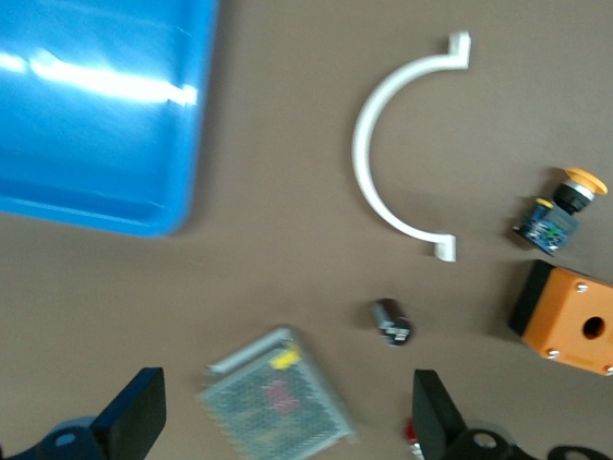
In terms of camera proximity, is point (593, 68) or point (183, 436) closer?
point (593, 68)

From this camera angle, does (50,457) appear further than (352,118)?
No

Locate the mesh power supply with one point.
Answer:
(277, 402)

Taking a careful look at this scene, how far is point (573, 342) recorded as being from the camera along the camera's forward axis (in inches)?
14.50

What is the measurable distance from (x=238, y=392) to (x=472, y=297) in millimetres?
246

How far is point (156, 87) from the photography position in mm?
372

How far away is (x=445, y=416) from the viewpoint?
116mm

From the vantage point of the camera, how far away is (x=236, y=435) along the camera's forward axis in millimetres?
402

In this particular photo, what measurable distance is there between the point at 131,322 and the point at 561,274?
40.7 cm

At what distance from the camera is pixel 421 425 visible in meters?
0.137

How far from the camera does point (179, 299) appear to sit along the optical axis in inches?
16.23

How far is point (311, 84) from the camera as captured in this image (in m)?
0.375

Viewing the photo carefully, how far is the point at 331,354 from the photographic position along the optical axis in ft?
1.401

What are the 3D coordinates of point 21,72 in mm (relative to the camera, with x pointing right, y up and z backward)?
(-246, 136, -368)

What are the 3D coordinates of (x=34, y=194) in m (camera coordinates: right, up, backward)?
(-0.240, 0.031, -0.376)

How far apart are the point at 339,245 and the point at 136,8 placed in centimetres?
27.2

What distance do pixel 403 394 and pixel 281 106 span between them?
1.029 ft

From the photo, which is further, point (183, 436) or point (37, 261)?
point (183, 436)
